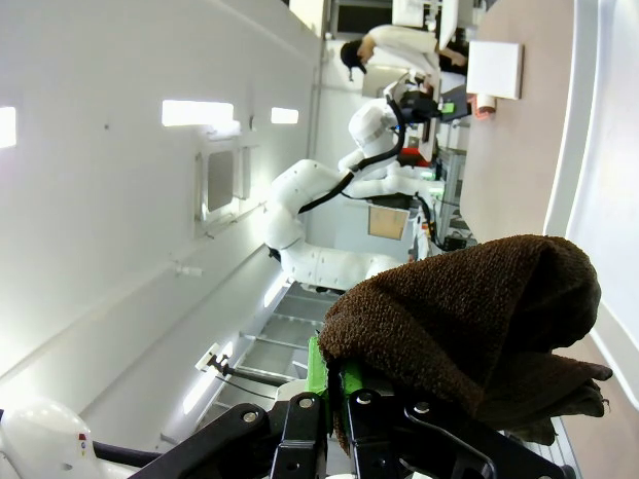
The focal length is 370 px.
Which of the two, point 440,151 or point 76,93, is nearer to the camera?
point 76,93

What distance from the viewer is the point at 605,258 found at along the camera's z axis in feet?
0.93

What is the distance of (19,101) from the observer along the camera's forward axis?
1.20 m

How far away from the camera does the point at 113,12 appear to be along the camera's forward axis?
161.6 cm

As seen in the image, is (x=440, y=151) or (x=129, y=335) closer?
(x=129, y=335)

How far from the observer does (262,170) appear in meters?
4.06

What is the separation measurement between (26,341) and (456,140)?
3544 mm

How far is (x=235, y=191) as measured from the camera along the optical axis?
3.55 metres

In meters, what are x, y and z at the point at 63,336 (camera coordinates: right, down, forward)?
(-1.374, 0.516, 1.641)

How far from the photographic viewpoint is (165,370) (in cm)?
265.3

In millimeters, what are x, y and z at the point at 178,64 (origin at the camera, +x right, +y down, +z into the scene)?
(-998, -1247, 2344)

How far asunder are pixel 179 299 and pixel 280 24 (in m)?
3.21

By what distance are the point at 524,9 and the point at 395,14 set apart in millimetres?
4553

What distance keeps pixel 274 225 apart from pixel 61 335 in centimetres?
149.6

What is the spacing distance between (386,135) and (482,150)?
0.956ft

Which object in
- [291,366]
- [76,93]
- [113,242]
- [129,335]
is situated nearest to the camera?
[76,93]

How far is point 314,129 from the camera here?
5.33m

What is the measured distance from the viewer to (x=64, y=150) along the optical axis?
1.54 metres

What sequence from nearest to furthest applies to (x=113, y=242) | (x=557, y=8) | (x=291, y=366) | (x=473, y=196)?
(x=557, y=8), (x=473, y=196), (x=113, y=242), (x=291, y=366)

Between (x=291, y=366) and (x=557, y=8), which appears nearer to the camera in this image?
(x=557, y=8)

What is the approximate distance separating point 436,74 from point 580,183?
2.01 metres

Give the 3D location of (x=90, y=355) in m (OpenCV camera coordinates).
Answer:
(-1.340, 0.670, 1.839)

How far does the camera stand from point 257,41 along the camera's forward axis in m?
3.41
